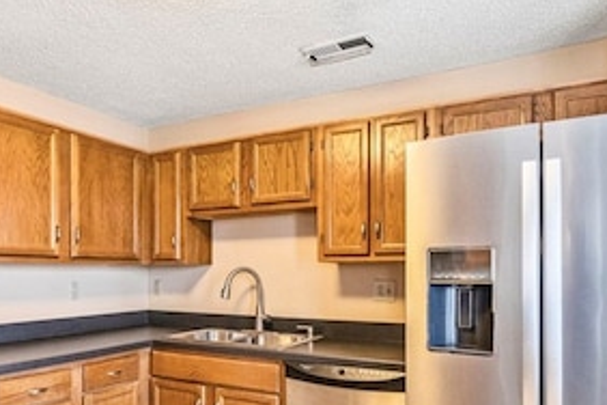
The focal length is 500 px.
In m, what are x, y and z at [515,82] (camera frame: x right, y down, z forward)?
(1.07, -0.57, 2.84)

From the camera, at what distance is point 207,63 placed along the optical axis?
279cm

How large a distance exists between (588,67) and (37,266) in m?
3.15

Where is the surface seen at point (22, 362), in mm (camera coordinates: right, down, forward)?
(-1263, 726, 2064)

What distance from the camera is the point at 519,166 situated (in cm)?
192

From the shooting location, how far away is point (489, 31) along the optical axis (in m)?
2.57

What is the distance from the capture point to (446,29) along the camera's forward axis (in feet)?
8.28

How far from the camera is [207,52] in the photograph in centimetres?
267

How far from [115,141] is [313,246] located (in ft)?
5.07

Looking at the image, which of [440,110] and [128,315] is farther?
[128,315]

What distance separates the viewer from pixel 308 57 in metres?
2.75

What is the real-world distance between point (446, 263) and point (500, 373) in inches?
18.0

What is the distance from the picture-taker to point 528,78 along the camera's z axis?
2.82 metres

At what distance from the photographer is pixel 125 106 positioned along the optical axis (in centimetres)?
341

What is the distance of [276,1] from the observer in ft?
7.25

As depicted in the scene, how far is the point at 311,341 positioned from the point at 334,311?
0.27 m

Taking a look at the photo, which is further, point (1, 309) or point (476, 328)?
point (1, 309)

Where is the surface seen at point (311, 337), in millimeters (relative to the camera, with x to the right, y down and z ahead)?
(34, 860, 3047)

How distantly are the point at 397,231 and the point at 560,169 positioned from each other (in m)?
0.98

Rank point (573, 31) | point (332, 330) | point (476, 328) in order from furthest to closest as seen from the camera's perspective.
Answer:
1. point (332, 330)
2. point (573, 31)
3. point (476, 328)

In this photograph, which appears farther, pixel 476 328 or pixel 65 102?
pixel 65 102

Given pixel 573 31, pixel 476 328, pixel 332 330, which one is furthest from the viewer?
pixel 332 330

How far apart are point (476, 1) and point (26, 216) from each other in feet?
7.62
